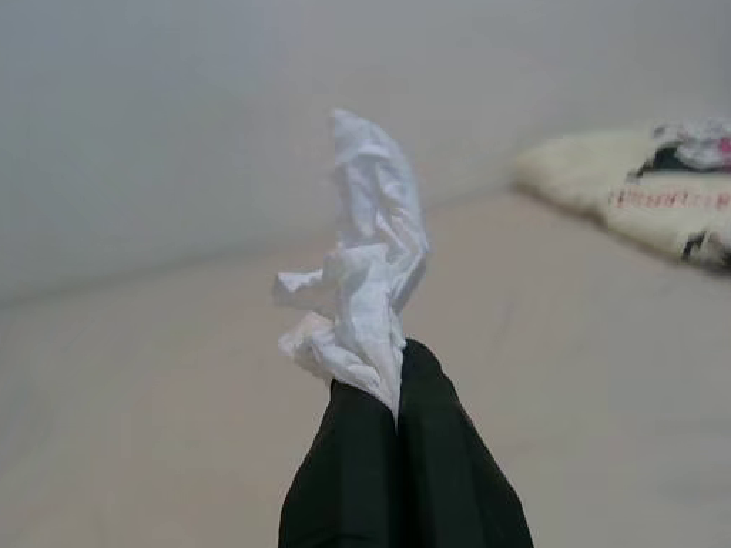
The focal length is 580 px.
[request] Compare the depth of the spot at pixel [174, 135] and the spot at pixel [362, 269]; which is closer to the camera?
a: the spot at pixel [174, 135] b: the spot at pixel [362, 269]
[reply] b: the spot at pixel [362, 269]
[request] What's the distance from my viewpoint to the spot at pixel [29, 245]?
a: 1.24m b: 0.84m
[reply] b: 0.84m
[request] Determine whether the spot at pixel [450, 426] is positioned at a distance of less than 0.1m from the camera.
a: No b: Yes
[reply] b: Yes
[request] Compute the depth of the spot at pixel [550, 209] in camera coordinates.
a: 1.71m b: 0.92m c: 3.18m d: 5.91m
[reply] b: 0.92m
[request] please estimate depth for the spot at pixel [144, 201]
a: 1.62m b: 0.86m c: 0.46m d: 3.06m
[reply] b: 0.86m
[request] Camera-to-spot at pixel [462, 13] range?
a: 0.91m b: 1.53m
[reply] a: 0.91m
